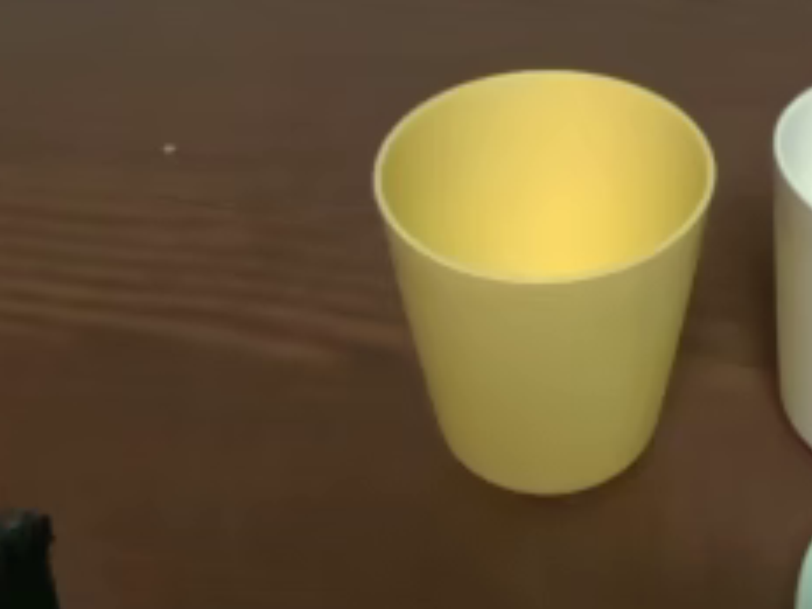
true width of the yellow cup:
64 millimetres
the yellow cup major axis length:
102 millimetres
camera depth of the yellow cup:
294 millimetres
